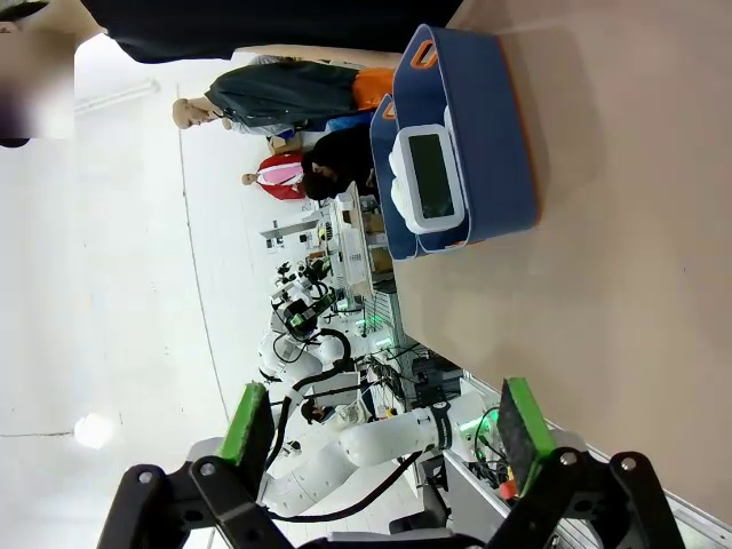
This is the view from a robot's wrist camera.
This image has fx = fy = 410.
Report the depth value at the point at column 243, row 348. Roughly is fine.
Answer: It's about 490 cm away.
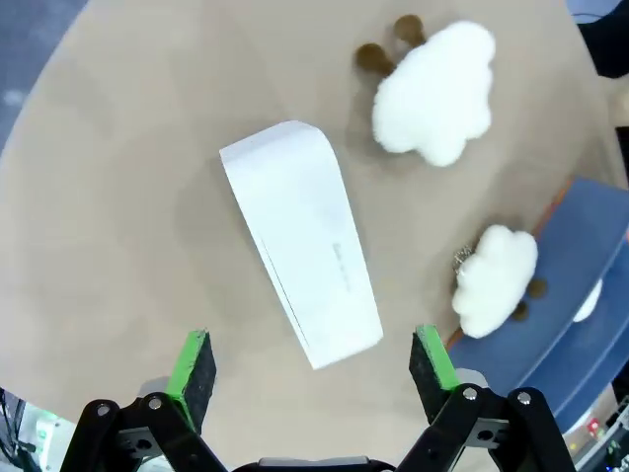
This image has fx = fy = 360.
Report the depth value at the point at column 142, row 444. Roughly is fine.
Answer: It's about 9 cm away.
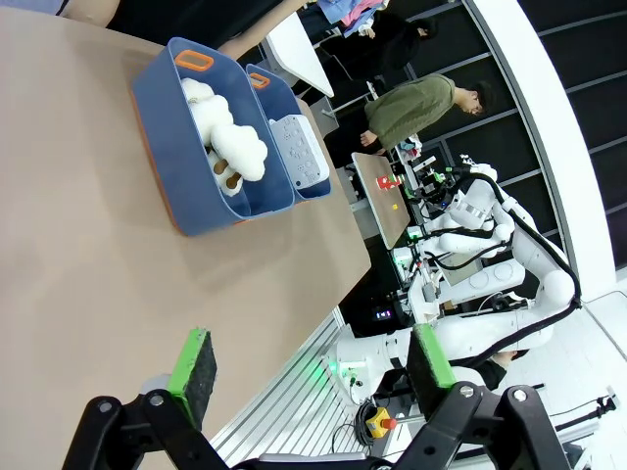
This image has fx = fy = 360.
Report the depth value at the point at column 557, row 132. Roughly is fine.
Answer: It's about 345 cm away.
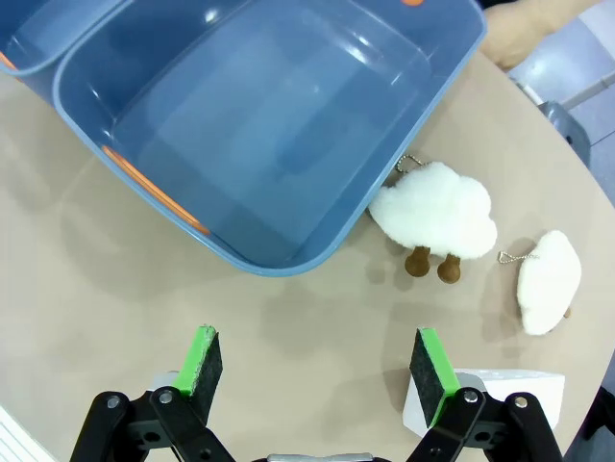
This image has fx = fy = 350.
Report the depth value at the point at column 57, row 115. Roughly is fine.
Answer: It's about 24 cm away.
